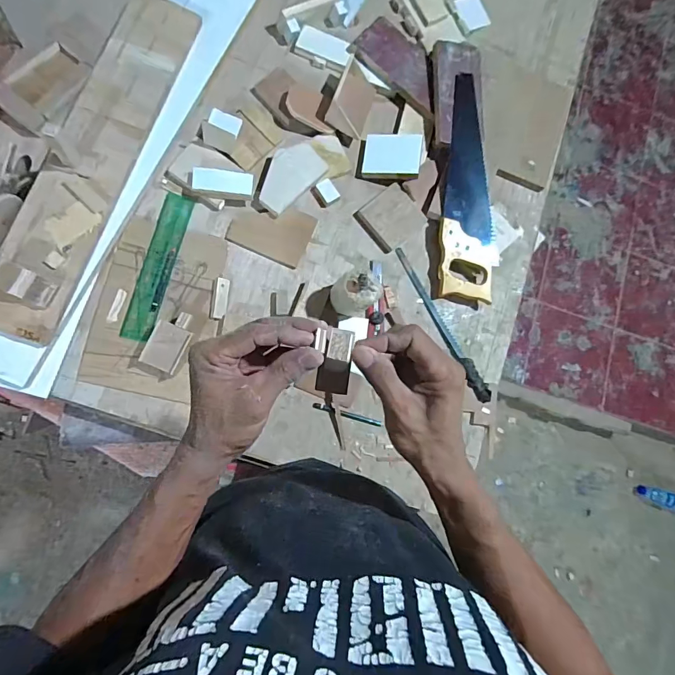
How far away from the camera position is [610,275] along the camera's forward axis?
1454 millimetres

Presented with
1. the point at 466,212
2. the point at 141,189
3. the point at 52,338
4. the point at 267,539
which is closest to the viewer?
the point at 267,539

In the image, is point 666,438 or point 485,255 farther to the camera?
point 666,438

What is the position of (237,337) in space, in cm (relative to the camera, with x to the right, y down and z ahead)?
(-7.3, 0.0, 30.5)

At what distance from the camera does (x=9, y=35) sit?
64.1 cm

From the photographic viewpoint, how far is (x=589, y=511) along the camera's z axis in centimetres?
145.8

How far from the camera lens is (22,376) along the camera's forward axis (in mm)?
605

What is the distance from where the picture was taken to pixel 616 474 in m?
1.468

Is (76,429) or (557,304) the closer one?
(76,429)

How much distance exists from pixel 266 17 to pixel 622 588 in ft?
6.460

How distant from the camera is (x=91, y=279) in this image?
0.643m

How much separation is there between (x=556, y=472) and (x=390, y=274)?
1.147 metres

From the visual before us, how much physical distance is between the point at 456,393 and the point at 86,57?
79.4 cm

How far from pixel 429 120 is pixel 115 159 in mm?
546

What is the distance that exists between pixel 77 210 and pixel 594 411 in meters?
1.575

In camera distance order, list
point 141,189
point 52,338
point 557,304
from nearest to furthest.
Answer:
point 52,338, point 141,189, point 557,304

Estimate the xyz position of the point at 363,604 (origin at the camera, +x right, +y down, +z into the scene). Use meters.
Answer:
(0.017, 0.169, 0.263)

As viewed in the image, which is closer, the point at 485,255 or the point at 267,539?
the point at 267,539

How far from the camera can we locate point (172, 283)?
2.213ft

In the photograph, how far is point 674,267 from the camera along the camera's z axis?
4.831 feet

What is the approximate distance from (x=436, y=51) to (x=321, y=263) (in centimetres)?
44.3

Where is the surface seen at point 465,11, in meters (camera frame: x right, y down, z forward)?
(0.249, -0.633, 0.810)

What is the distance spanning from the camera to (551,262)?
4.745ft
